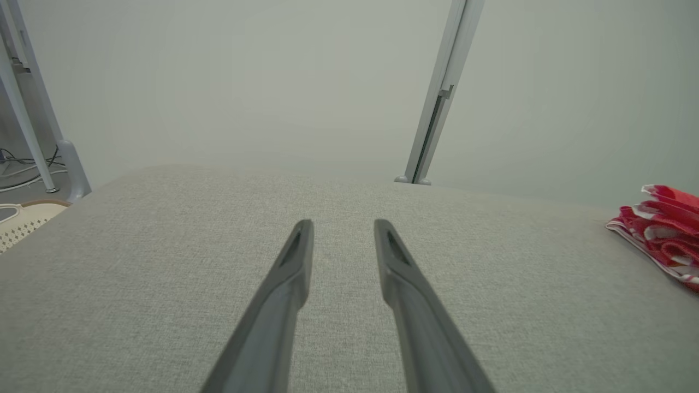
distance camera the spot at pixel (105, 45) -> 59.7 cm
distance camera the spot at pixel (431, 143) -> 75.7 cm
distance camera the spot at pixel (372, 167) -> 78.9 cm
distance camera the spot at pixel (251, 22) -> 58.9 cm
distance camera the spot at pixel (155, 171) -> 41.1 cm
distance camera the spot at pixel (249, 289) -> 22.4 cm
